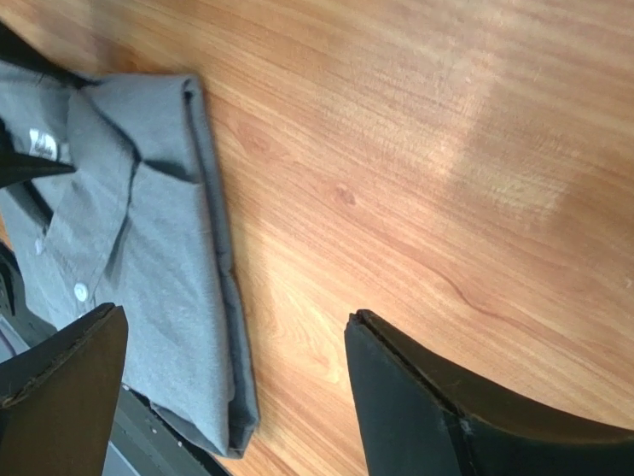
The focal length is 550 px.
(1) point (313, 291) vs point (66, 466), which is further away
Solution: point (313, 291)
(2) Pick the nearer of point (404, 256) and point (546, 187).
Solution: point (546, 187)
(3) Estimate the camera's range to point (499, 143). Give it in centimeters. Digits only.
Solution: 17.2
